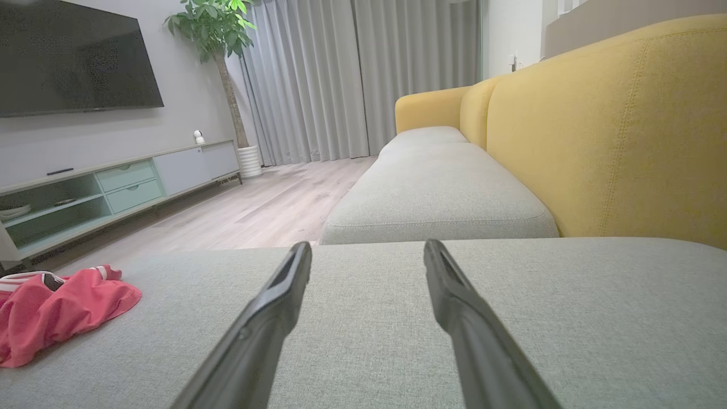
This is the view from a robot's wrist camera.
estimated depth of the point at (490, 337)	7 cm
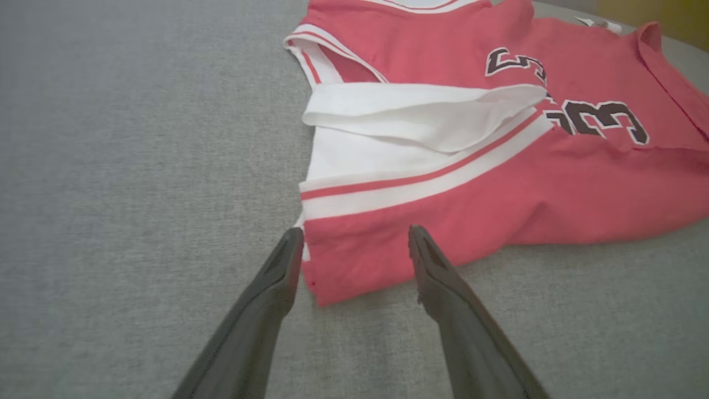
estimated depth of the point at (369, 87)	15 cm
